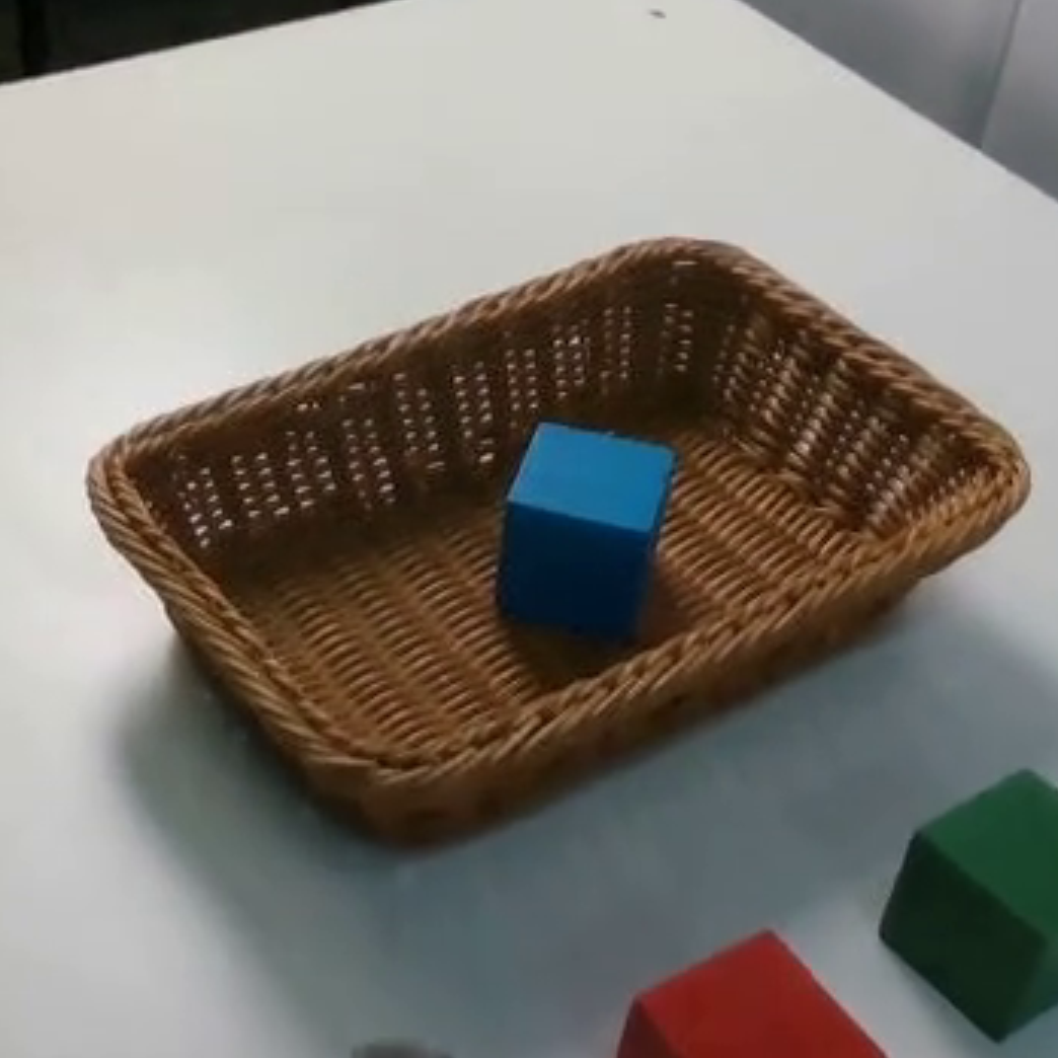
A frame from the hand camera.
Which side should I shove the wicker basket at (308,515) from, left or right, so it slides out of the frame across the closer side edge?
right
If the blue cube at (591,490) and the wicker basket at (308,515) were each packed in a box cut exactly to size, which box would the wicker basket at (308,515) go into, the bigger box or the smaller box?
the bigger box
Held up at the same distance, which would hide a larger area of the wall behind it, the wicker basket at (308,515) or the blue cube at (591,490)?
the wicker basket
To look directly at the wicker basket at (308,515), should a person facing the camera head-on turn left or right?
right
